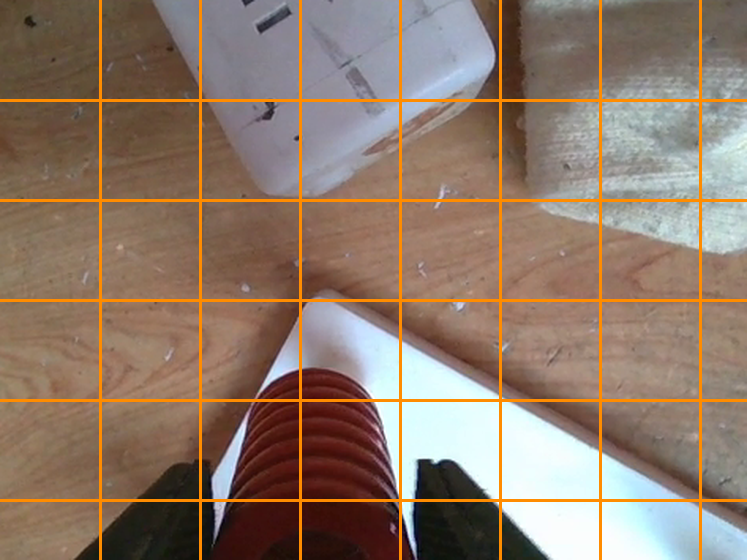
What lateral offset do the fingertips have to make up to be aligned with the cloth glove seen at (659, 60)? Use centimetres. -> 7.2 to the right
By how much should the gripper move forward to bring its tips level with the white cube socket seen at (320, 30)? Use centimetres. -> 5.8
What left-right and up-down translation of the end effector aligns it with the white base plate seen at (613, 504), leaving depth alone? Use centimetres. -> 8.1 to the right / 5.5 down
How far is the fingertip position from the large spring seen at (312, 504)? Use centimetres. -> 1.3
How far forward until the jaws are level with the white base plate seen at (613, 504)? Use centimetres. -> 5.0
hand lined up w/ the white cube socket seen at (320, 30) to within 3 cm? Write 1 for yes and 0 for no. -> 0
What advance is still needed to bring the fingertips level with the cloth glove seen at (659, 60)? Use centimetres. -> 6.2
